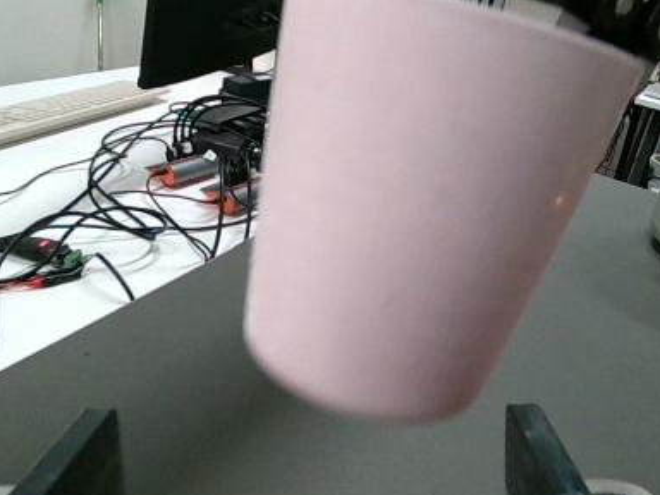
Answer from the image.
Input: Out of the spot at (540,440) and the spot at (23,28), which is closer in?
(A) the spot at (540,440) (B) the spot at (23,28)
Output: A
Input: Who's closer to the camera, the spot at (98,256) or the spot at (311,9)?
(A) the spot at (311,9) (B) the spot at (98,256)
Output: A
Input: Where along the depth axis is the spot at (391,356), counting from the camera?
(A) 2.9 inches (B) 6.0 inches (C) 25.8 inches (D) 12.4 inches
Output: B
Input: Compute the depth of the spot at (607,284) in camera coordinates.
(A) 49.8 inches (B) 72.3 inches (C) 34.3 inches (D) 23.7 inches
Output: C
Input: So how far away from us is the spot at (442,116) in this picture?
(A) 1.4 inches (B) 2.2 inches (C) 3.3 inches (D) 5.0 inches
Output: D
Input: Can you measure the spot at (607,284) to the spot at (98,256)?
(A) 25.2 inches (B) 42.0 inches
Output: A
